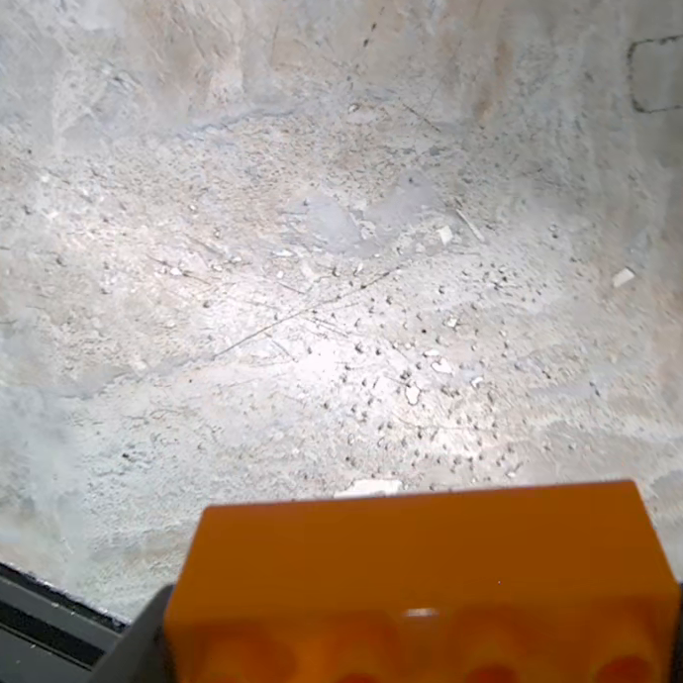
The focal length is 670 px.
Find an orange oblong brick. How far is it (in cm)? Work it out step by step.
Pixel: (416, 563)
Edges: (175, 666), (674, 636)
Size in pixels = √((674 − 175)² + (666 − 636)²) = 500 px
Real size ≈ 6.2 cm
Depth = focal length × real size ÷ size in pixels = 670 × 6.2 ÷ 500 = 8.3 cm
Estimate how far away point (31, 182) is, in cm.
20.0
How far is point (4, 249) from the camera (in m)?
0.205
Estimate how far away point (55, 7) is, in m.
0.189
